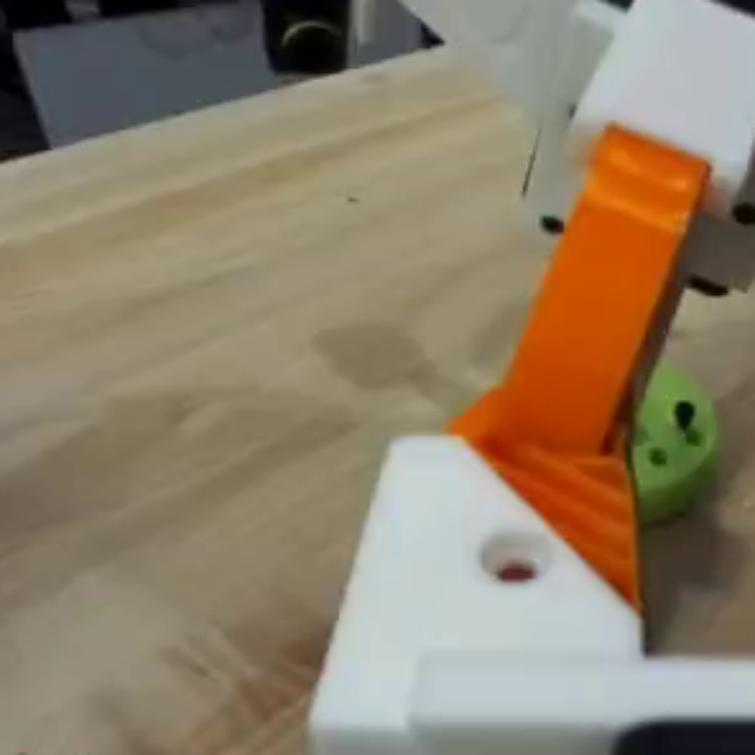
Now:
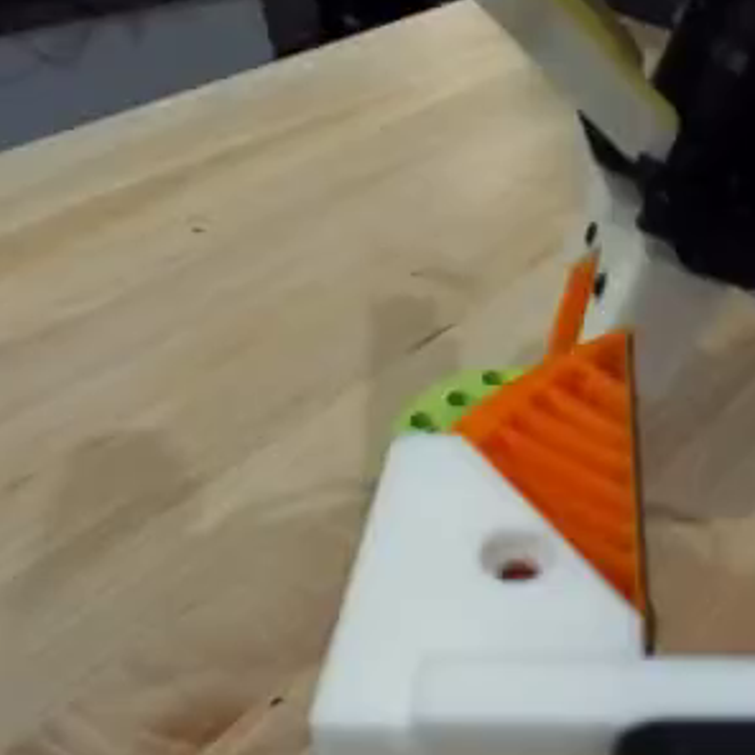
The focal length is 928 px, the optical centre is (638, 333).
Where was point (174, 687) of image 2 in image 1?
[306, 615]
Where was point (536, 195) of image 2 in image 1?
hidden
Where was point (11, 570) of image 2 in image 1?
[171, 491]
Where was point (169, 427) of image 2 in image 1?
[316, 378]
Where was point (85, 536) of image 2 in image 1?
[236, 469]
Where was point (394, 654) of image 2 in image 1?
on the gripper
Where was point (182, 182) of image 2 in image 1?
[341, 154]
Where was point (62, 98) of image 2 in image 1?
[228, 70]
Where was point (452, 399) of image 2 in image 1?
hidden
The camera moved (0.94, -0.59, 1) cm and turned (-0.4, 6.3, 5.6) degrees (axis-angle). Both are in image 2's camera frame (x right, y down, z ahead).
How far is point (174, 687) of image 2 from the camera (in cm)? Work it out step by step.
Match in image 1: (306, 615)
Lens distortion: small
With the camera's turn undone = (306, 615) rotated by (0.4, -6.3, -5.6) degrees = (218, 658)
Shift in x = 218 - 174 = 44 px
Pixels from centre = 218 - 638 = -420 px
Depth = (focal length * move right - pixels from centre * move ahead) / shift = (928 * 0.94 - (-420) * 1) / 44 = (872.32 - (-420)) / 44 = 1292.32 / 44 = 29.4 cm
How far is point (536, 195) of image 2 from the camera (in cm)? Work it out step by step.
Match in image 1: hidden, so can't triangulate
Depth ~ 56.4 cm
